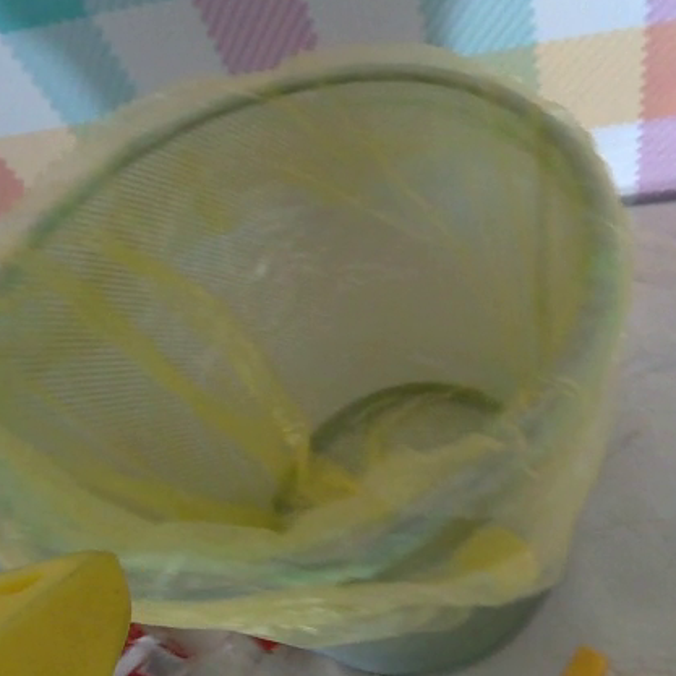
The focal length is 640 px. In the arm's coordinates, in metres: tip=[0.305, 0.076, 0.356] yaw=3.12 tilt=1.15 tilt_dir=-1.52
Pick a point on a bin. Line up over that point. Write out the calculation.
Bin: pixel (579, 175)
Spot straight below the gripper: below the image
Offset right in the image ≈ 0.044 m
Offset up in the image ≈ 0.170 m
Image right, in the arm's axes = (cos(yaw), sin(yaw)) = (cos(3.12), sin(3.12)) = (-1.000, 0.022)
Image up, in the arm's axes = (-sin(yaw), cos(yaw)) = (-0.022, -1.000)
Move = offset right × image right + offset up × image up = 0.044 × (-1.000, 0.022) + 0.170 × (-0.022, -1.000) = (-0.048, -0.169) m
Target = tip + move = (0.305, 0.076) + (-0.048, -0.169) = (0.257, -0.093) m
Distance to move = √((-0.048)² + (-0.169)²) = 0.176 m
Lined up already (within 0.02 m)? 0.176 ≥ 0.02, so no
